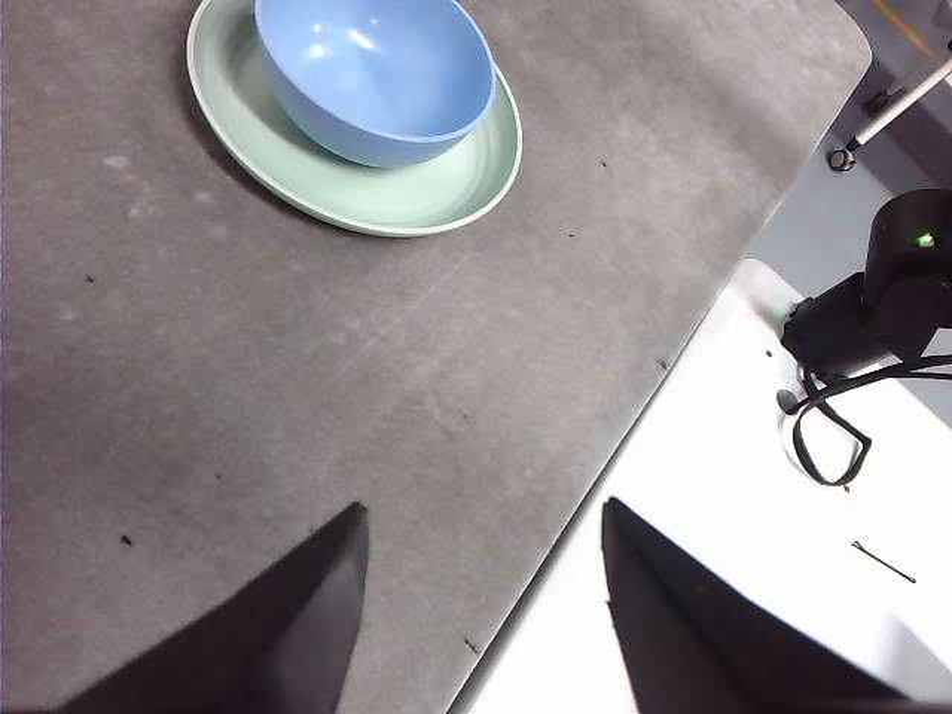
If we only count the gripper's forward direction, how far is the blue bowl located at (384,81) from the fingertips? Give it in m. 0.366
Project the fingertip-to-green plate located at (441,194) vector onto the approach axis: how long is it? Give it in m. 0.329
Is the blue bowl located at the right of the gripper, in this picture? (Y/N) N
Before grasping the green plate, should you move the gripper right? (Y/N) N
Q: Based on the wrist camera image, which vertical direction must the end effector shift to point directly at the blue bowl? up
